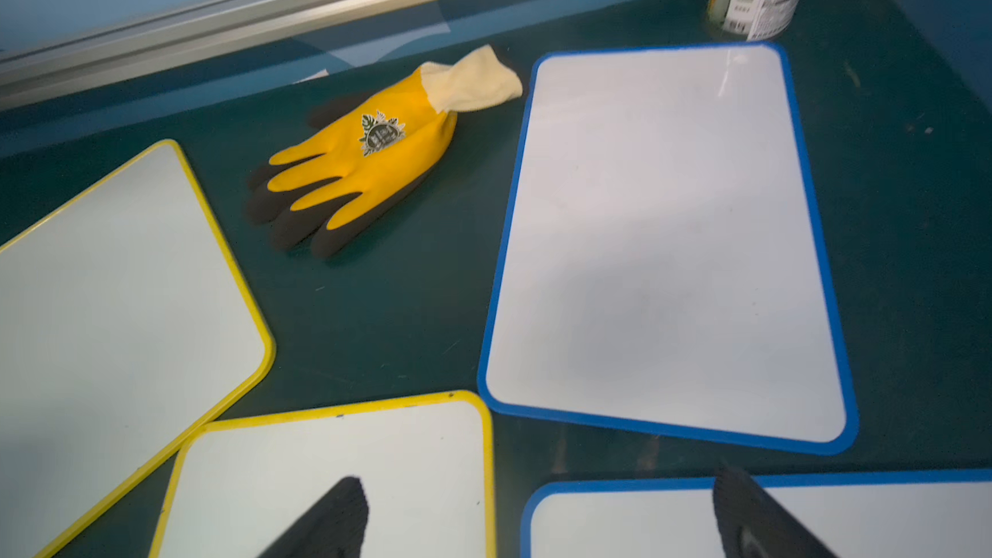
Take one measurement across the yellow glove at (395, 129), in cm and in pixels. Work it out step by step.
Physical size ≈ 24.1 cm
Opposite edges: (273, 229), (492, 50)
Size in pixels = √((492 - 273)² + (229 - 50)²) = 283 px
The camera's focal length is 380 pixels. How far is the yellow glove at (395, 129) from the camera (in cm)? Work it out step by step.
Depth = focal length · physical size / size in pixels = 380 · 24.1 / 283 = 32.4 cm
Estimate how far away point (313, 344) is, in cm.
28.7
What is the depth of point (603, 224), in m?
0.294
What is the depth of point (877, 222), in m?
0.266
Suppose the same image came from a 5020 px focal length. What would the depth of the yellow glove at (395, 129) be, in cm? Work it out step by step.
Depth = focal length · physical size / size in pixels = 5020 · 24.1 / 283 = 427.5 cm
